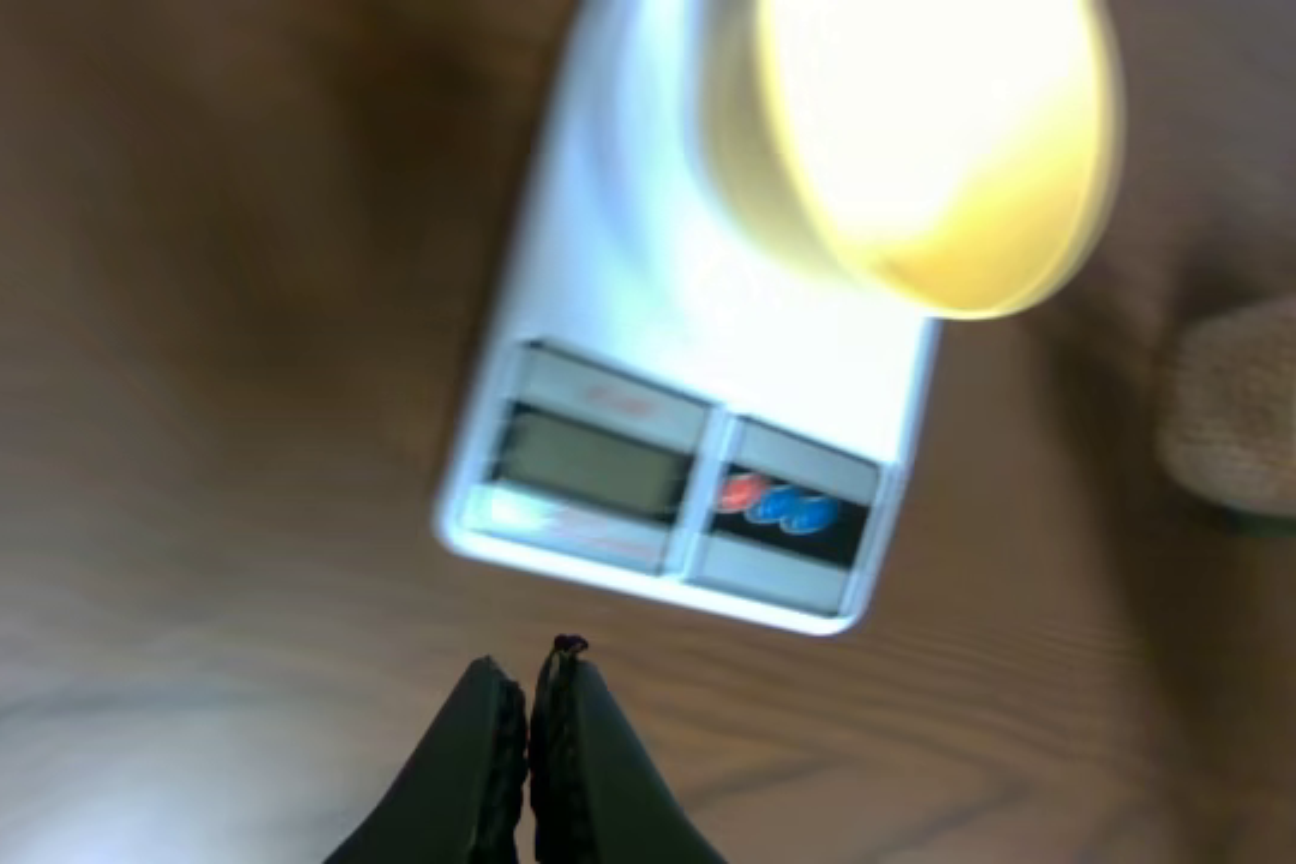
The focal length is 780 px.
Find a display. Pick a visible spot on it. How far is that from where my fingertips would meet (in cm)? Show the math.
Where the fingertips would meet: pixel (529, 707), depth ≈ 9.5 cm
Display: pixel (565, 457), depth ≈ 22.0 cm
Ahead = object depth − fingertip depth = 22.0 − 9.5 = 12.5 cm
Right of the fingertips ≈ 0.9 cm
Down from the fingertips ≈ -2.7 cm
Straight-line distance = √(ahead² + right² + down²) = √(12.5² + 0.9² + (-2.7)²) = 12.8 cm
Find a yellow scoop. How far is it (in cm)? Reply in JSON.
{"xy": [910, 116], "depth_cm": 23.5}
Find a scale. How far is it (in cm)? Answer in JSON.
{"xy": [678, 471], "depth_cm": 23.4}
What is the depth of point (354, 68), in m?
0.217
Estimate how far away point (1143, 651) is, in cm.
35.2
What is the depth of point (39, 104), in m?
0.188
